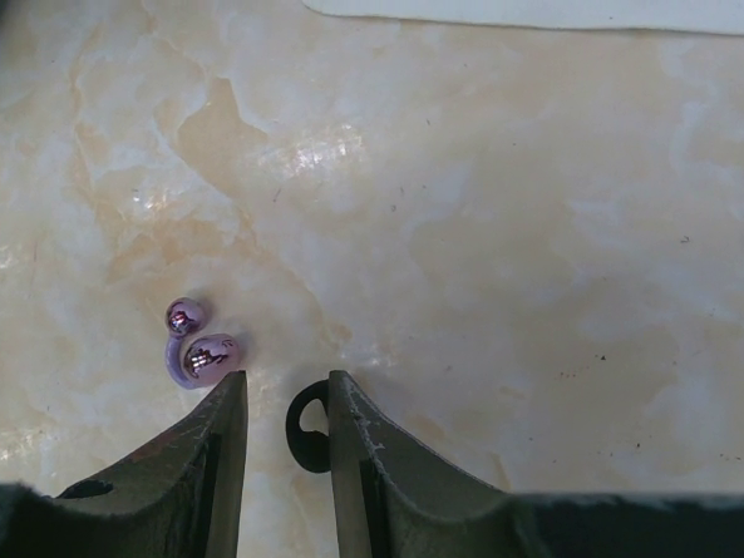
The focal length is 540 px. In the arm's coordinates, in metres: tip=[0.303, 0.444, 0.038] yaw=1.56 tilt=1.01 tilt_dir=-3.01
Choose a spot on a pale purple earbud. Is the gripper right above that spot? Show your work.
Pale purple earbud: pixel (197, 369)
Spot straight below the gripper: (305, 378)
Error right in the image: about -0.030 m
Error up in the image: about 0.003 m
Image right, in the arm's axes = (cos(yaw), sin(yaw)) = (cos(1.56), sin(1.56)) = (0.011, 1.000)
Image up, in the arm's axes = (-sin(yaw), cos(yaw)) = (-1.000, 0.011)
Move = error right * image right + error up * image up = -0.030 * (0.011, 1.000) + 0.003 * (-1.000, 0.011) = (-0.003, -0.030) m
New position = tip + move = (0.303, 0.444) + (-0.003, -0.030) = (0.300, 0.414) m
Length of the move = sqrt((-0.003)^2 + (-0.030)^2) = 0.030 m
Lined up (within 0.02 m)? 0.030 >= 0.02, so no
